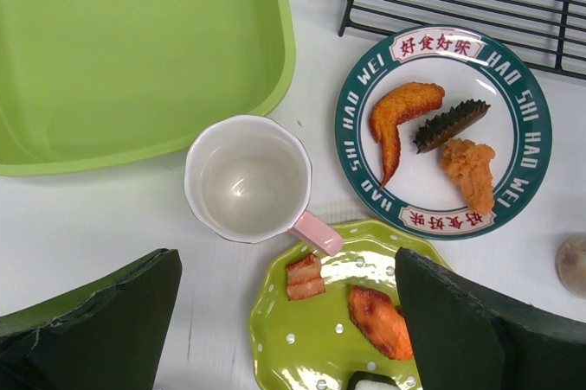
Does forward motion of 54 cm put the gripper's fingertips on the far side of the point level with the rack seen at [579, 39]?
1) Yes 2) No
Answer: 1
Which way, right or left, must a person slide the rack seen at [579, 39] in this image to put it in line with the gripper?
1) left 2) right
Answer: 1
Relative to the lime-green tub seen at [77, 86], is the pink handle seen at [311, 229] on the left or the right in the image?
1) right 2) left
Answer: 1
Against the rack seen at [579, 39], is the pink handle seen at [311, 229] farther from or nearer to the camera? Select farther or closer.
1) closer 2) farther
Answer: 1
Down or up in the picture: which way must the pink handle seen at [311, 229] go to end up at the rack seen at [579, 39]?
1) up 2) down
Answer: 1
